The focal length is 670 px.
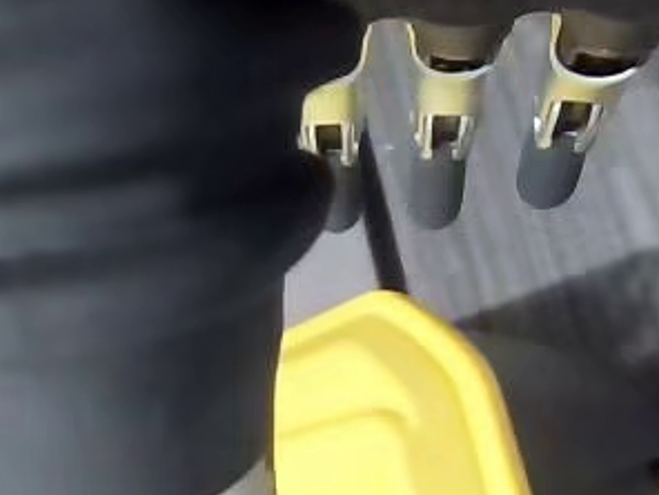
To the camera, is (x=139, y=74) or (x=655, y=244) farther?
(x=655, y=244)

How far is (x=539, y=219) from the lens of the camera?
702 mm

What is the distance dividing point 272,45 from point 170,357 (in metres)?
0.02

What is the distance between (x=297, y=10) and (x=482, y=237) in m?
0.72

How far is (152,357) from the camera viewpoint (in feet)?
0.16

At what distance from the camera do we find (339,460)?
0.957 ft

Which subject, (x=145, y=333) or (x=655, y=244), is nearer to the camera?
(x=145, y=333)

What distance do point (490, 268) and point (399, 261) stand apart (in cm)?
13.7

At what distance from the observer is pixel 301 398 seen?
314mm

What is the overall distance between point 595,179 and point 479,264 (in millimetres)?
152

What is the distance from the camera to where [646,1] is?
0.318 ft

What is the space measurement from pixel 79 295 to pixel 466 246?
74.0 centimetres

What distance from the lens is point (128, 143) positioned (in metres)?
0.05

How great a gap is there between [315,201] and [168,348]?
19 millimetres

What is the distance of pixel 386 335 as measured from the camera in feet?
0.98

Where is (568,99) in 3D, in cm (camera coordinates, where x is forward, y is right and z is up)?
(13.8, 4.8, 2.9)

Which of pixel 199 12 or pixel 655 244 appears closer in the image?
pixel 199 12

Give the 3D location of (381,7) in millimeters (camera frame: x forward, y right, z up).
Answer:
(87, 7, 29)

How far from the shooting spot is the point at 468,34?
0.12m

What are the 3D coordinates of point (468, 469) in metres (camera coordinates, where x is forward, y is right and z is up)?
(0.262, 0.057, -0.090)

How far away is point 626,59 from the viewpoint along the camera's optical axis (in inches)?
4.86
